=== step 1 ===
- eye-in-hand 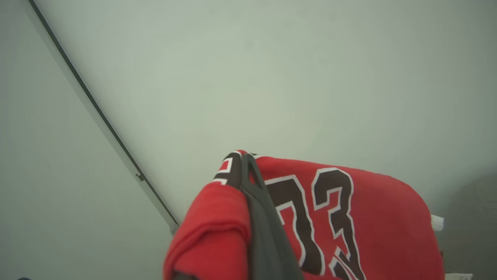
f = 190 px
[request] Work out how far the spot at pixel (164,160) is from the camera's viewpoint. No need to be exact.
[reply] 685 mm.
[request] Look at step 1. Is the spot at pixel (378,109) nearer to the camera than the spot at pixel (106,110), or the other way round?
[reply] The spot at pixel (378,109).
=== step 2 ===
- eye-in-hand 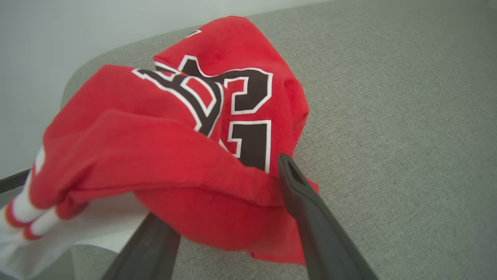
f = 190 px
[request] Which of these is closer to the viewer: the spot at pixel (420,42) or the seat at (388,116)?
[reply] The seat at (388,116).
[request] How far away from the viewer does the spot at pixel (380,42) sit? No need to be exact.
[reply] 248 mm.
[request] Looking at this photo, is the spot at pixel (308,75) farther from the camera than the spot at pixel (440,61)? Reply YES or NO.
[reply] NO.
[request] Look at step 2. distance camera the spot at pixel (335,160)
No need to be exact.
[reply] 167 mm.
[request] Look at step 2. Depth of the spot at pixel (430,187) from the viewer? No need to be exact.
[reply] 164 mm.
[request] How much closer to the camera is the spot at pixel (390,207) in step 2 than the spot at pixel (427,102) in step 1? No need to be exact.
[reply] 163 mm.
